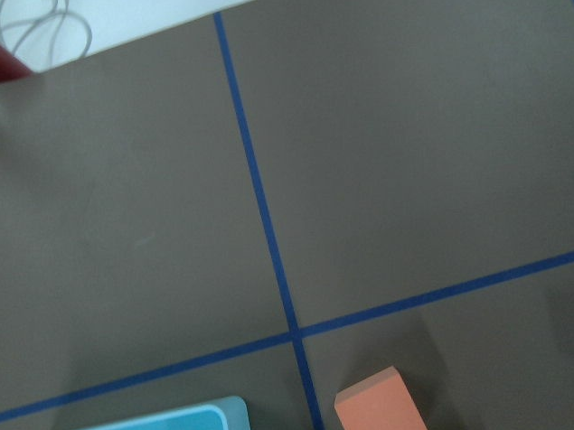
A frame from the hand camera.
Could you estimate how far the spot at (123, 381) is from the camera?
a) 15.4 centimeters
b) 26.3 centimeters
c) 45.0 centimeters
c
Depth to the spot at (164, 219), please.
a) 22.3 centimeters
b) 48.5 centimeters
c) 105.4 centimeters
b
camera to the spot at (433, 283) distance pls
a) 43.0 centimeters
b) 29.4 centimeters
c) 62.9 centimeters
a
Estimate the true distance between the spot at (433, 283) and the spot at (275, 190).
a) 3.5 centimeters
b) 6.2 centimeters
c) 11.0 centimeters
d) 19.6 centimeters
d
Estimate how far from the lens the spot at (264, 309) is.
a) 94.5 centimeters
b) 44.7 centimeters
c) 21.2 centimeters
b
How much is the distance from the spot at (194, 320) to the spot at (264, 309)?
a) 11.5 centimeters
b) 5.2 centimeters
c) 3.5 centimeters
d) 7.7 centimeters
d
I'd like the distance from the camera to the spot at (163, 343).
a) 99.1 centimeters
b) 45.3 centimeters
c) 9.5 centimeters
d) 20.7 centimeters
b
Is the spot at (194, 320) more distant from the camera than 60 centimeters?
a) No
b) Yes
a
